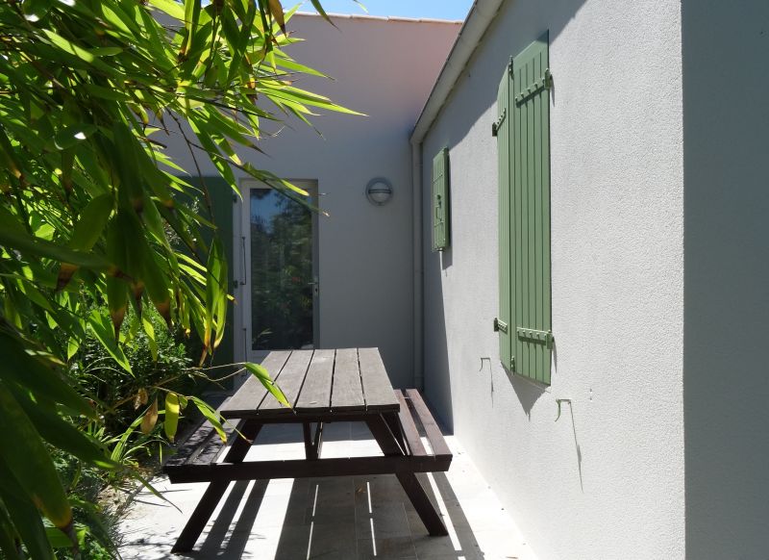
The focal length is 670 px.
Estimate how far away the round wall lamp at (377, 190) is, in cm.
694.1
